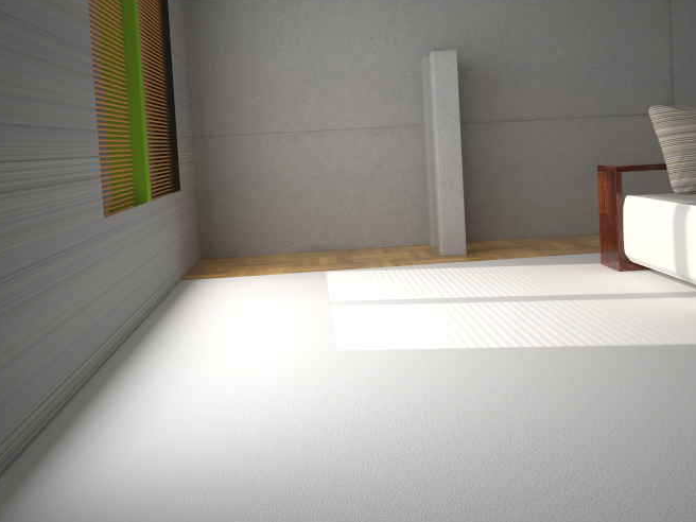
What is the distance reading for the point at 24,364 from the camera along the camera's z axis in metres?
3.29

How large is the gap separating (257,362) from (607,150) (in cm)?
534

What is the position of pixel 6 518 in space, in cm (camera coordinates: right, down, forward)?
(-92, 69, 266)

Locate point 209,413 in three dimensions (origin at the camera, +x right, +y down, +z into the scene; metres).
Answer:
(-0.51, 0.56, 3.54)

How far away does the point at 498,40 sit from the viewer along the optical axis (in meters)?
8.42

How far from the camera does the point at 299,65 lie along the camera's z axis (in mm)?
8369

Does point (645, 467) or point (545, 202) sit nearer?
point (645, 467)

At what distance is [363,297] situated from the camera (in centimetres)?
589

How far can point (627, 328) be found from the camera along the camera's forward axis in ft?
14.8

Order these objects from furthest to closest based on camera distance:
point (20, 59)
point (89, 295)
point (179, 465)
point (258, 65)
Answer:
1. point (258, 65)
2. point (89, 295)
3. point (20, 59)
4. point (179, 465)

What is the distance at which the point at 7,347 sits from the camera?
312 centimetres

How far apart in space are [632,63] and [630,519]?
6.93 metres

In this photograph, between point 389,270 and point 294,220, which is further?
point 294,220

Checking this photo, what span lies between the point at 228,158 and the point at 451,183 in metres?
2.11

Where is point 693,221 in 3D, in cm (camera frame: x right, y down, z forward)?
(190, -22, 504)

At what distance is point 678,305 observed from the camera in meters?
4.99

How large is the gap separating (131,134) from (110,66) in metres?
0.43

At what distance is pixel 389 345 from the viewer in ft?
14.7

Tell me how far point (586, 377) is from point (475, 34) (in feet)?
17.6

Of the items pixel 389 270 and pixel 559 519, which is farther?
pixel 389 270

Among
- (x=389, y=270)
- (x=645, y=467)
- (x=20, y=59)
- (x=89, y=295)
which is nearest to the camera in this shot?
(x=645, y=467)

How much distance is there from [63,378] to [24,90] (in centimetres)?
112

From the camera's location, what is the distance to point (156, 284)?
604cm
